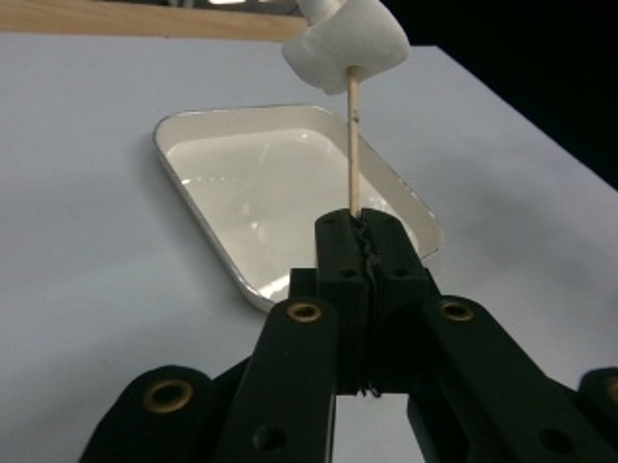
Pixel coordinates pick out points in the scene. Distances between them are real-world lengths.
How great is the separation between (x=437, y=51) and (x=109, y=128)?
1.591 feet

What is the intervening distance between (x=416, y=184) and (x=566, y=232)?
0.158 m

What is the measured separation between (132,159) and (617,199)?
510 mm

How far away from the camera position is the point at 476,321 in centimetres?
7.0

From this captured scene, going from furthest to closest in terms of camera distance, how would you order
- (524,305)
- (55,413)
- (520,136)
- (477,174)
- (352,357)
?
1. (520,136)
2. (477,174)
3. (524,305)
4. (55,413)
5. (352,357)

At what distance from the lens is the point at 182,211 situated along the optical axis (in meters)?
0.232

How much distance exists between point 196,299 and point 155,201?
0.213 feet

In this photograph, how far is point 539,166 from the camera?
1.474 ft

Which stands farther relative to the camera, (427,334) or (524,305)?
(524,305)

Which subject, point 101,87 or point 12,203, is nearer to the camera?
point 12,203

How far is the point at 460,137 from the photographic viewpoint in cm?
42.5

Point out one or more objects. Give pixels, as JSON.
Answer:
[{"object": "skewer", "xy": [350, 145]}]

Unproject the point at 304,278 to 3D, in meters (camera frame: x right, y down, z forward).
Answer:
(-0.001, 0.010, 0.092)

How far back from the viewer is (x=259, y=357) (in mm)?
62

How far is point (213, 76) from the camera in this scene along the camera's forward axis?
1.095 feet

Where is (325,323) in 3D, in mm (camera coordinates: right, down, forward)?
(3, 15, 70)

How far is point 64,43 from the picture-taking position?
0.962ft

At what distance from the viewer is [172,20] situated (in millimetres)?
403
